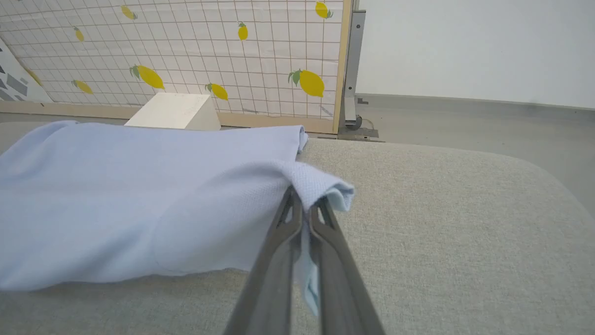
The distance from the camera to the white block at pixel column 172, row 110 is 831 mm.
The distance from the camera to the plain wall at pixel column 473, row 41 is 782 mm.
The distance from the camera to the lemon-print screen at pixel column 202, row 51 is 771 mm.
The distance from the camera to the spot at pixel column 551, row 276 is 217 mm.
